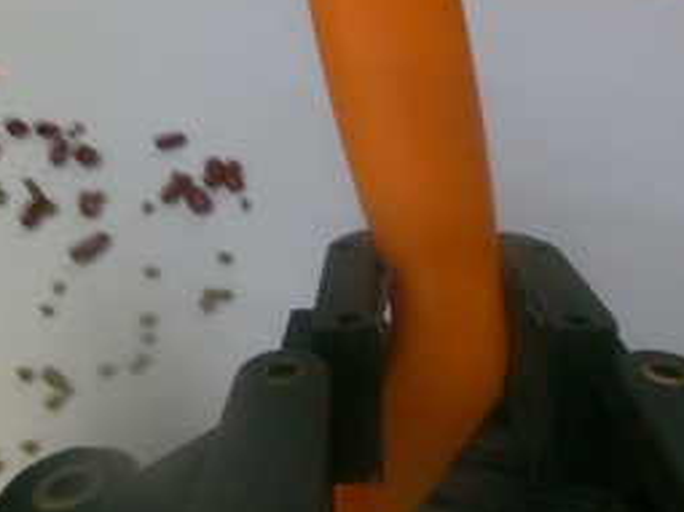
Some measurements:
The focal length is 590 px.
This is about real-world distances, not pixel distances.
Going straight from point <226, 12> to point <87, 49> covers 8.4 cm.
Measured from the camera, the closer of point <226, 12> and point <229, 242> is point <229, 242>.
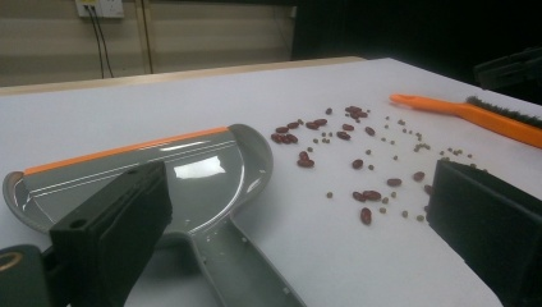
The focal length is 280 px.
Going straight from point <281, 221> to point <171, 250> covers 7.8 cm.
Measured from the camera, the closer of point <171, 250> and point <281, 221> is point <171, 250>.
